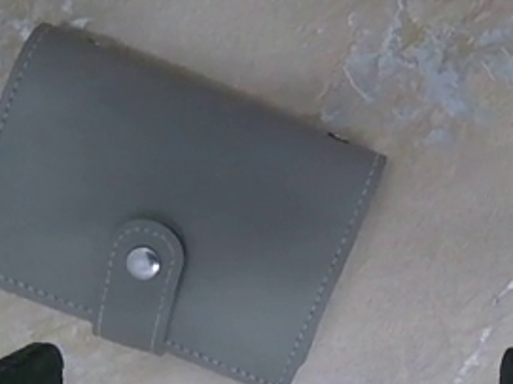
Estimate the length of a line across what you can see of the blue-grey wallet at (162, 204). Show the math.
Real span ≈ 7.8 cm
Opposite edges: (107, 337), (213, 83)
Span in pixels = √((213 − 107)² + (337 − 83)²) = 275 px
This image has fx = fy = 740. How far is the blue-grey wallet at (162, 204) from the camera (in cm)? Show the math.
Distance from the camera = focal length × real span / span in pixels = 740 × 7.8 / 275 = 21.0 cm
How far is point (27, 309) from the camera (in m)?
0.234
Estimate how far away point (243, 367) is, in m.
0.215
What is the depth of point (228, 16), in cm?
21.6
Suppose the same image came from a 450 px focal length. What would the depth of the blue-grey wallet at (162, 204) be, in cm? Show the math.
Distance from the camera = focal length × real span / span in pixels = 450 × 7.8 / 275 = 12.8 cm
